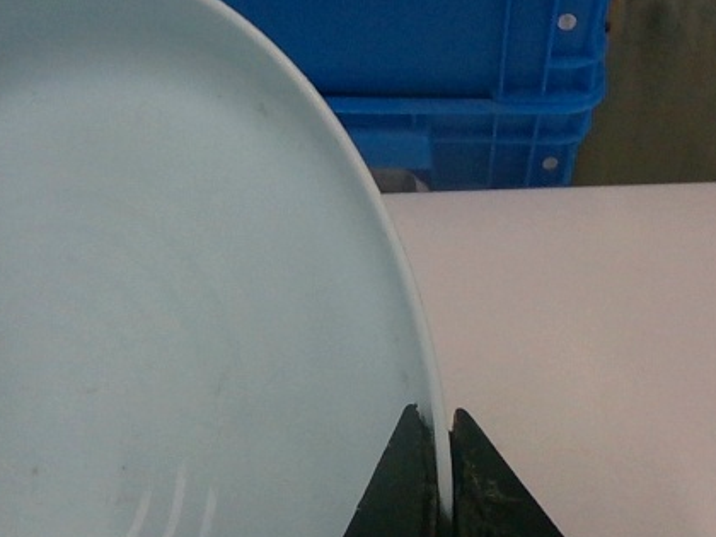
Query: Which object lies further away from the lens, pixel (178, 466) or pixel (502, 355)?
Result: pixel (502, 355)
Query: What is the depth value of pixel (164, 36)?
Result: 12.1 cm
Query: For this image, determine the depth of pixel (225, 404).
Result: 11.9 cm
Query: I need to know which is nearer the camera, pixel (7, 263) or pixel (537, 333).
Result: pixel (7, 263)
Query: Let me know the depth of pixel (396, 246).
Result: 8.9 cm
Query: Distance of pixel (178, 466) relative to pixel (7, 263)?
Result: 5.8 cm
